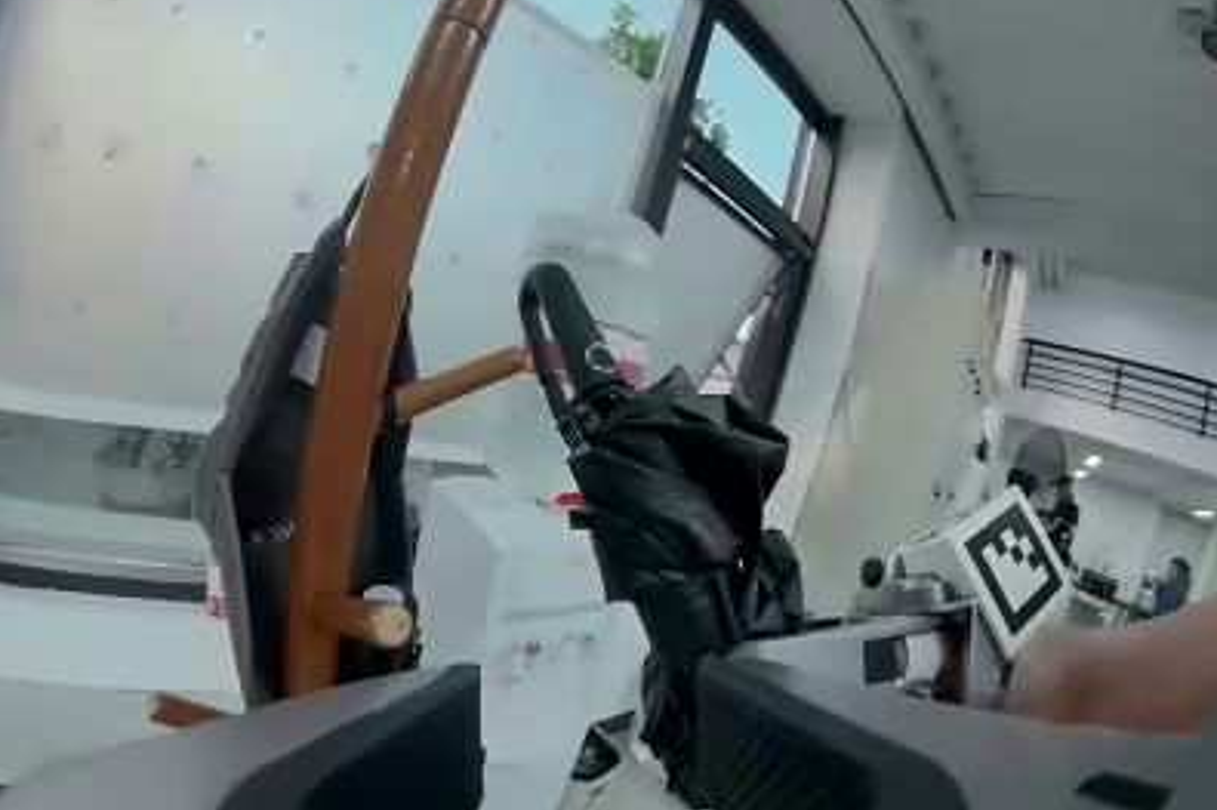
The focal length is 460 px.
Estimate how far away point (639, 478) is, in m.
0.205
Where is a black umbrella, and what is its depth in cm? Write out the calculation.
Pixel: (679, 469)
Edge pixels: (593, 542), (768, 493)
Apparent size = √((768 − 593)² + (542 − 493)²) = 182 px
True size ≈ 8.4 cm
Distance = focal length × true size / apparent size = 460 × 8.4 / 182 = 21.2 cm
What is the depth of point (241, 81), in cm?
67.9
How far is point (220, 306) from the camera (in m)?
0.795
